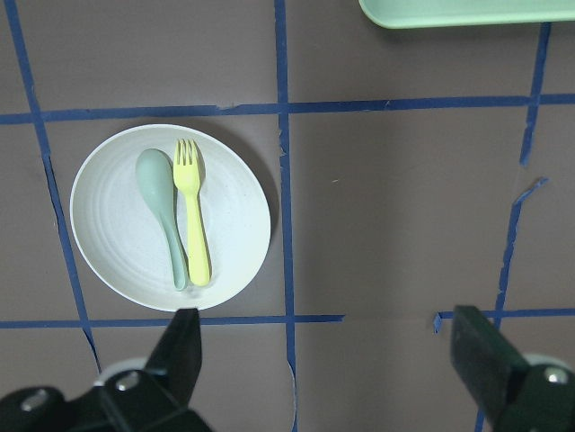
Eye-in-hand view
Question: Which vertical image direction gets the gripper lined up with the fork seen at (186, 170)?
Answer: up

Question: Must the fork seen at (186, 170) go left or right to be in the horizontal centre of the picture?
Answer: right

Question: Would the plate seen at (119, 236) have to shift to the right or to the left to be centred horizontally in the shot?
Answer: right

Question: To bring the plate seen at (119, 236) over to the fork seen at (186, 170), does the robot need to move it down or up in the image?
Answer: up

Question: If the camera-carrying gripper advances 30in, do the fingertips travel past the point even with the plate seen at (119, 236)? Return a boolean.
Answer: true

